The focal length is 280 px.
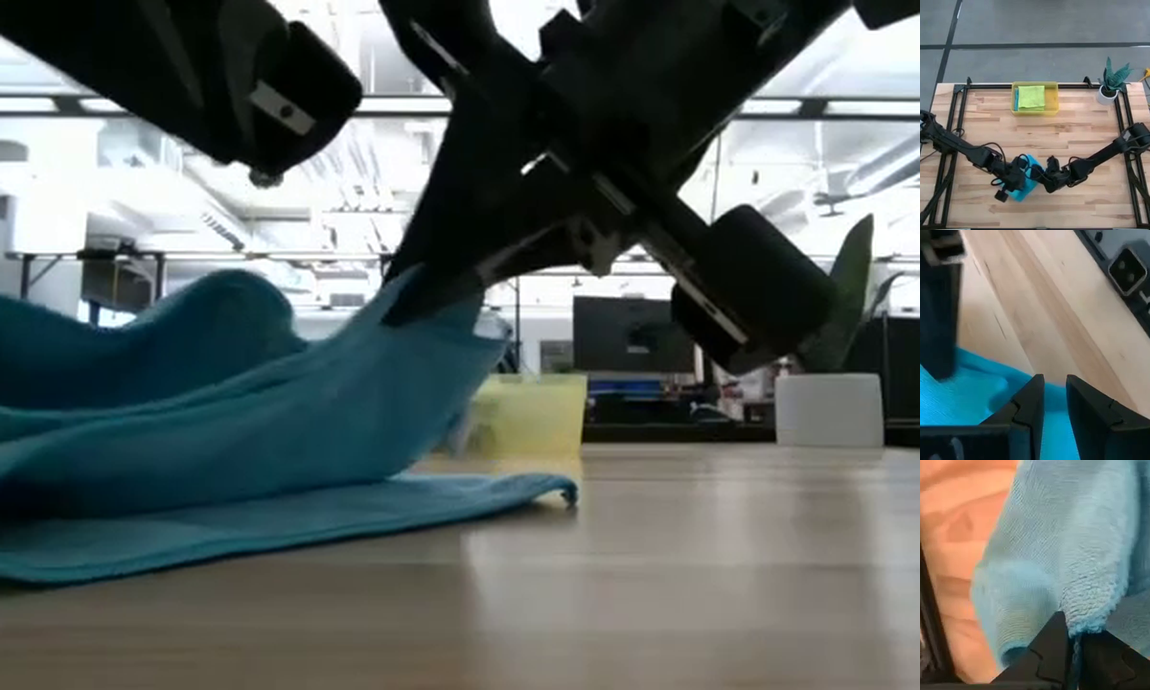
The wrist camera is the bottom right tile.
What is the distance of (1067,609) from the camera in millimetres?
95

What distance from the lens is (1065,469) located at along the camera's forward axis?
147 millimetres

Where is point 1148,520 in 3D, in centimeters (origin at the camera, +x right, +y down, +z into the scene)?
(4.9, -2.3, 11.8)

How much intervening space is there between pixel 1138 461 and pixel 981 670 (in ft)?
1.17

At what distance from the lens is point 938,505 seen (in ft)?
1.15

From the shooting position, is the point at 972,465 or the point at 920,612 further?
the point at 920,612

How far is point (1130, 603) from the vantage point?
0.15 m

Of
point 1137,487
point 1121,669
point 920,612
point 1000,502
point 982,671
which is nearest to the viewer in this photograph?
point 1121,669

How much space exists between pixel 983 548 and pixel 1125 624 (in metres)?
0.18

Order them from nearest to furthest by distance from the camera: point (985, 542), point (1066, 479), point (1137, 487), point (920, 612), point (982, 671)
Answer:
point (1137, 487)
point (1066, 479)
point (985, 542)
point (982, 671)
point (920, 612)

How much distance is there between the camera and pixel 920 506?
0.40 meters

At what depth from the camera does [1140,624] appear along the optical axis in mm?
154

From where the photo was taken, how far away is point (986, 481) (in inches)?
9.86

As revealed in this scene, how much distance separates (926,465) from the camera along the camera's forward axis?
345 mm

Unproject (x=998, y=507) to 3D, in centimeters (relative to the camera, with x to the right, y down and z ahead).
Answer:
(-3.2, -5.9, 24.9)

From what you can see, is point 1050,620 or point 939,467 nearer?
point 1050,620

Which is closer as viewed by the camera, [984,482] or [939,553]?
[984,482]

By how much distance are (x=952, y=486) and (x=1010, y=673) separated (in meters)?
0.28

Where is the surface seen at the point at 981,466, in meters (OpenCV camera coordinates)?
(-0.047, -0.096, 0.251)

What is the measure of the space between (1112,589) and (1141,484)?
0.06m

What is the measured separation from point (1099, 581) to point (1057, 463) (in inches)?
3.21

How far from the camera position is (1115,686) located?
5.8 cm
